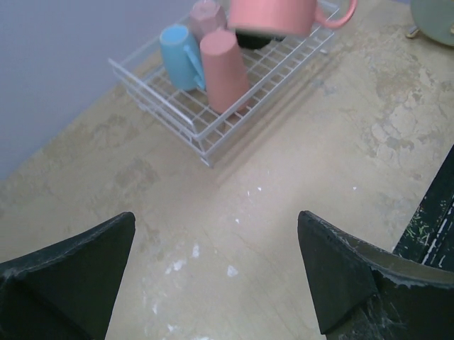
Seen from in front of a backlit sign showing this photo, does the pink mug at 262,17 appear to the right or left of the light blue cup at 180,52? Right
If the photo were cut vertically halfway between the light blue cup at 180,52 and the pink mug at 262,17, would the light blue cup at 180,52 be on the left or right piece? Left
